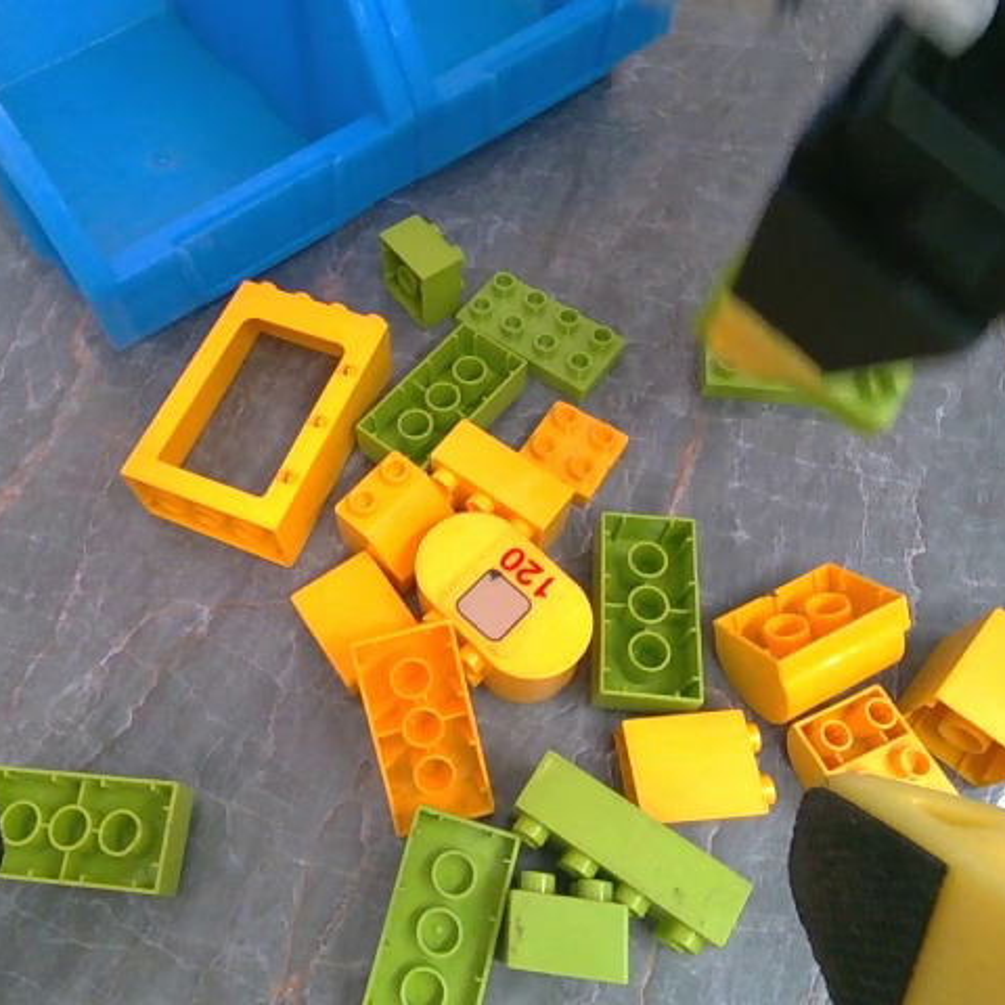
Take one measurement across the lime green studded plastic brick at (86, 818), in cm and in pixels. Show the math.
Actual size ≈ 3.2 cm
Opposite edges: (80, 885), (90, 775)
Size in pixels = √((90 − 80)² + (885 − 775)²) = 110 px
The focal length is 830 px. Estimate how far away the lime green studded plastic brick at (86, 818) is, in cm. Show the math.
Depth = focal length × actual size ÷ size in pixels = 830 × 3.2 ÷ 110 = 24.1 cm
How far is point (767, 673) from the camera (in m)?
0.250
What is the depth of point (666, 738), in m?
0.254
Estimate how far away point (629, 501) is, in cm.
31.0
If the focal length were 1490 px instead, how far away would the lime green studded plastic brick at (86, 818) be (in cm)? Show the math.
Depth = focal length × actual size ÷ size in pixels = 1490 × 3.2 ÷ 110 = 43.3 cm
